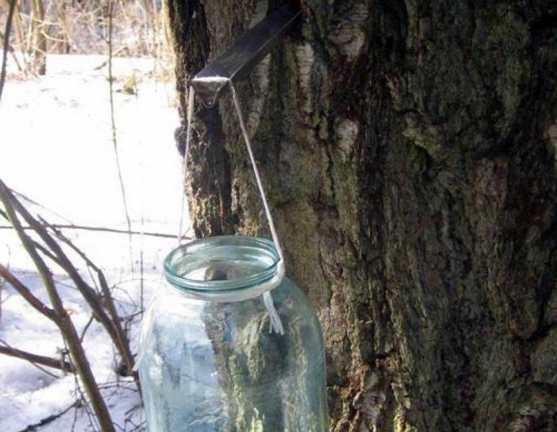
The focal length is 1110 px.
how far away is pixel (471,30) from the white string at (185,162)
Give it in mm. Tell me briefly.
Taking depth into account, the white string at (185,162) and pixel (471,30) are 237 millimeters apart.

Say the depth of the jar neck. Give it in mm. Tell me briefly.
The camera sees the jar neck at a depth of 843 millimeters.

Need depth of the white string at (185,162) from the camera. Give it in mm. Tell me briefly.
In camera coordinates, the white string at (185,162) has a depth of 811 millimeters.

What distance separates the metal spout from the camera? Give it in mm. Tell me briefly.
Looking through the camera, the metal spout is about 802 millimeters away.

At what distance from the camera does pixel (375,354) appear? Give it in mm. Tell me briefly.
Relative to the camera, pixel (375,354) sits at a depth of 938 millimeters.

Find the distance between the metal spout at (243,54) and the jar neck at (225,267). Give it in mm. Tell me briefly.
Between the metal spout at (243,54) and the jar neck at (225,267), the distance is 162 millimeters.

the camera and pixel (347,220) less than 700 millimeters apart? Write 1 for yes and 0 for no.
0

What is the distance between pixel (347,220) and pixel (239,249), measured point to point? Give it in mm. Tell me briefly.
Straight-line distance, pixel (347,220) to pixel (239,249): 104 millimeters.

